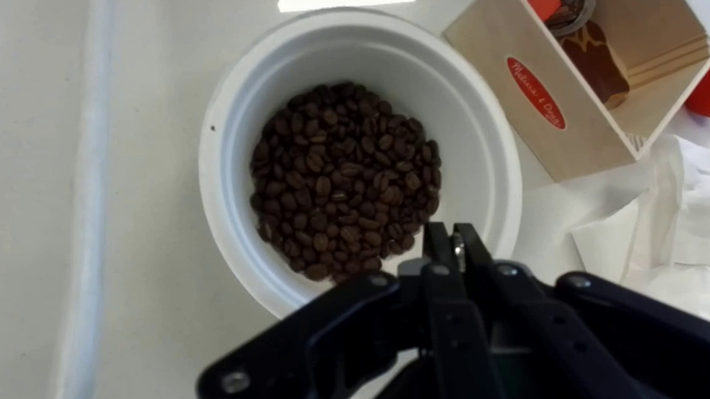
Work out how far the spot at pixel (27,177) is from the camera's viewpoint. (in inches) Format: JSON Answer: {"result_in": 7.8}
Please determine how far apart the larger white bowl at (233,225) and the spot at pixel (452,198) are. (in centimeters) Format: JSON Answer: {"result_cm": 12.8}
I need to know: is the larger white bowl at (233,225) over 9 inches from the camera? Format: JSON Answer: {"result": false}
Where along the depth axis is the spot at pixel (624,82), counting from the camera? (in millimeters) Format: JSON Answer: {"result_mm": 323}
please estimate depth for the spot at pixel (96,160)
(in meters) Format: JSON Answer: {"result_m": 0.137}
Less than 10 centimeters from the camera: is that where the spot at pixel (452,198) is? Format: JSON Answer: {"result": false}
